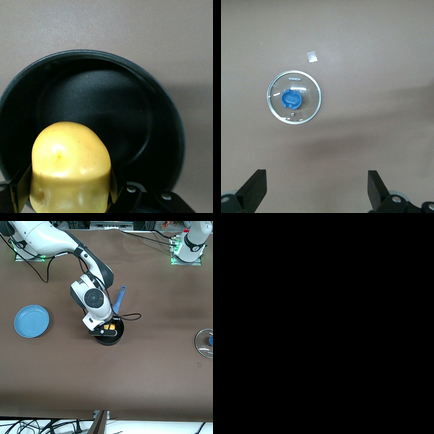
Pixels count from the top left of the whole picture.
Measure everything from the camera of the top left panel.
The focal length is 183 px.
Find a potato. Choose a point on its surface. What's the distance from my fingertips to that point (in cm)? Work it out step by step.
Where the fingertips would meet: pixel (72, 170), depth ≈ 16.4 cm
Potato: pixel (69, 169), depth ≈ 13.1 cm
Ahead = object depth - fingertip depth = 13.1 - 16.4 = -3.3 cm
Right of the fingertips ≈ 0.0 cm
Down from the fingertips ≈ -1.3 cm
Total distance = sqrt(ahead^2 + right^2 + down^2) = sqrt((-3.3)^2 + 0.0^2 + (-1.3)^2) = 3.5 cm
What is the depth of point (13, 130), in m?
0.202
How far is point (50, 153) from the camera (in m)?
0.136
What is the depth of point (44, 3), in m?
0.218
